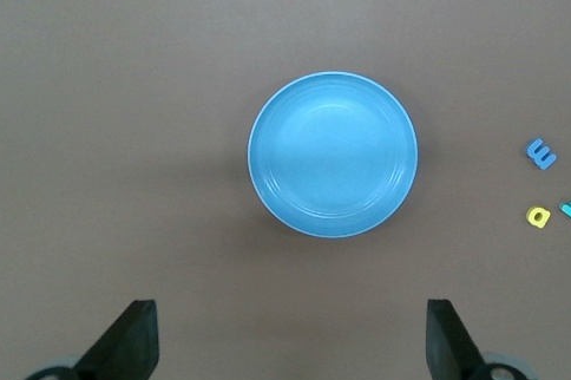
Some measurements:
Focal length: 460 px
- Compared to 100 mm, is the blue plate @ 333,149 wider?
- yes
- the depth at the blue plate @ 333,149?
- around 55.1 cm
